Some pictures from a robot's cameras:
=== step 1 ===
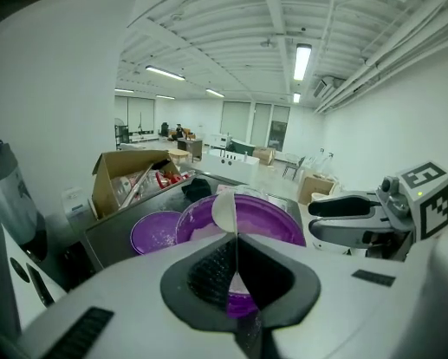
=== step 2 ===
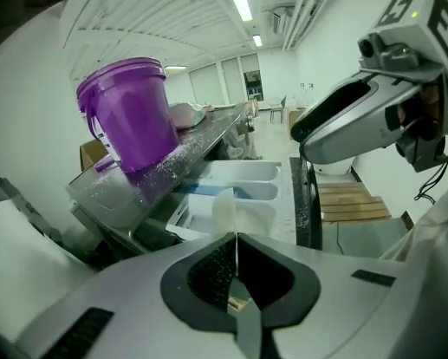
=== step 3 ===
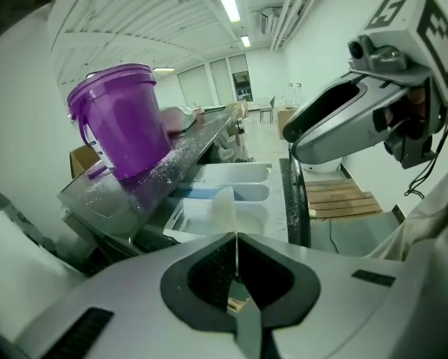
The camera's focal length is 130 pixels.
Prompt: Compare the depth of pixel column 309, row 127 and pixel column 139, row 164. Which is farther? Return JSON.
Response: {"result": "pixel column 139, row 164"}

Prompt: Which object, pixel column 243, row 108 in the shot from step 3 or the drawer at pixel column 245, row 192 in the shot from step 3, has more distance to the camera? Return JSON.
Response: {"result": "pixel column 243, row 108 in the shot from step 3"}

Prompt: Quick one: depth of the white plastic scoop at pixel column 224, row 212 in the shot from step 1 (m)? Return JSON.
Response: {"result_m": 0.13}

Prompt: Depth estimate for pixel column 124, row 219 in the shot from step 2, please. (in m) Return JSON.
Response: {"result_m": 0.11}

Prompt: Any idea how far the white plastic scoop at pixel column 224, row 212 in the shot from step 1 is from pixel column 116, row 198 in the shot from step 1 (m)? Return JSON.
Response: {"result_m": 0.64}

